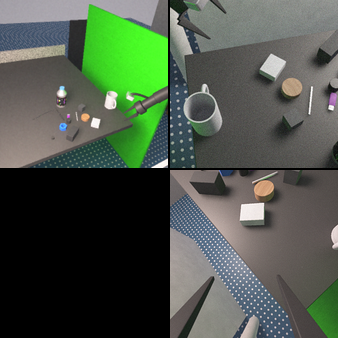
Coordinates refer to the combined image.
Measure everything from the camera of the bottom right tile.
[request] How far sideways must you move the gripper to be aligned with the box at [208, 182]?
a. left: 10.7 cm b. right: 10.7 cm
[reply] a
[request] Tell me how far the end effector's fingertips are from the driver bit.
a. 29.4 cm b. 13.5 cm
[reply] a
[request] Do you know how far the fingertips are from the cube at [291, 176]?
a. 72.7 cm b. 16.9 cm c. 44.7 cm d. 27.5 cm
[reply] d
[request] In the wrist camera image, what side-to-side and up-down translation aligns the tool tip with the cylinder at [264, 191]?
a. left: 4.0 cm and up: 10.7 cm b. right: 4.0 cm and up: 10.7 cm c. left: 4.0 cm and down: 10.7 cm d. right: 4.0 cm and down: 10.7 cm
[reply] b
[request] In this picture, the block at [252, 214] is left of the gripper or right?
a. right b. left
[reply] a
[request] Would you say the end effector should go up or down, in its camera view, to point directly at the block at [252, 214]?
a. up b. down
[reply] a
